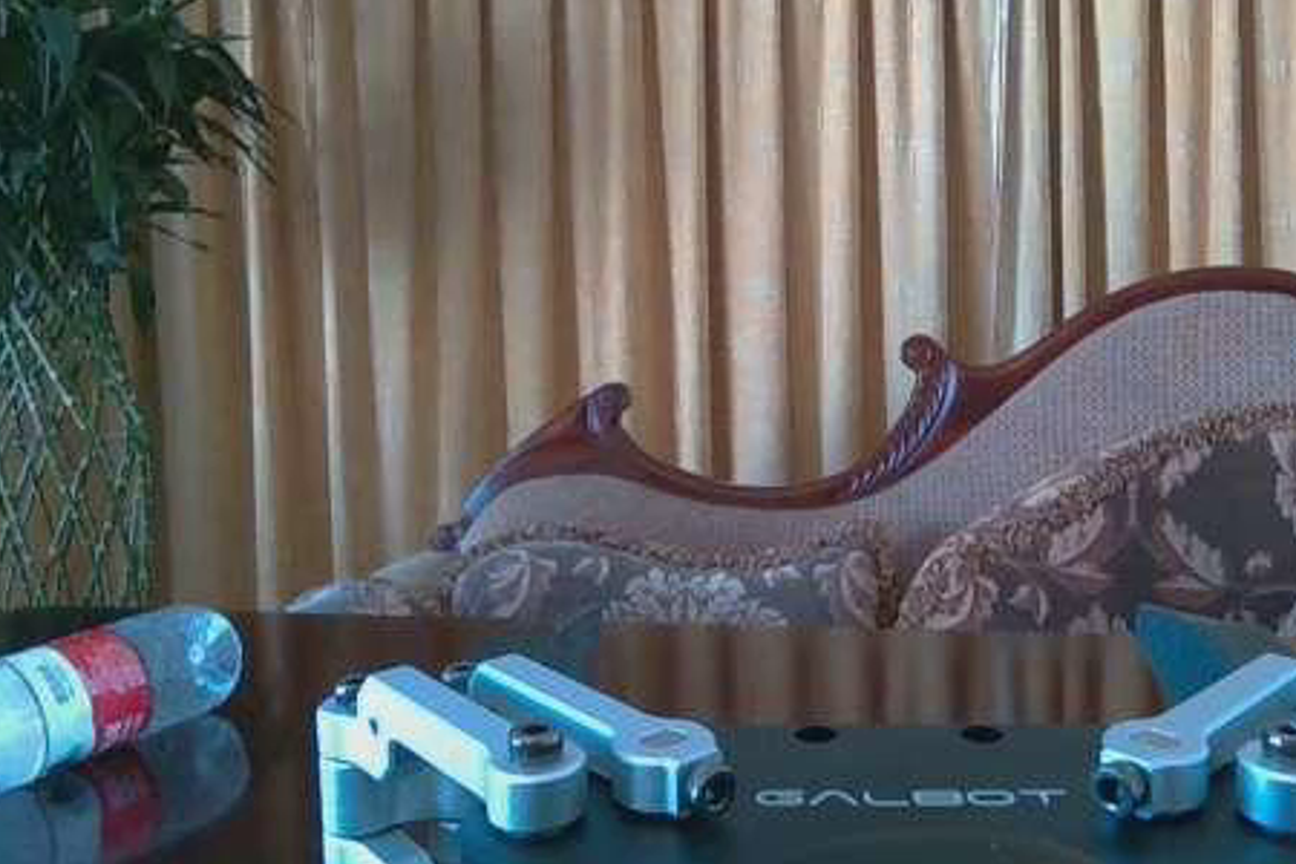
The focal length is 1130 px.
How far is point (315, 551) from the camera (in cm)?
270.6
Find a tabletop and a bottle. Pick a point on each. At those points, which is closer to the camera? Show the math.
Tabletop: pixel (776, 672), depth ≈ 68.7 cm
Bottle: pixel (67, 701), depth ≈ 55.4 cm
Depths: 55.4 < 68.7
Closer to the camera: bottle
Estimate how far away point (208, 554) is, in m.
2.742
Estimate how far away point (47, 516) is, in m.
2.025
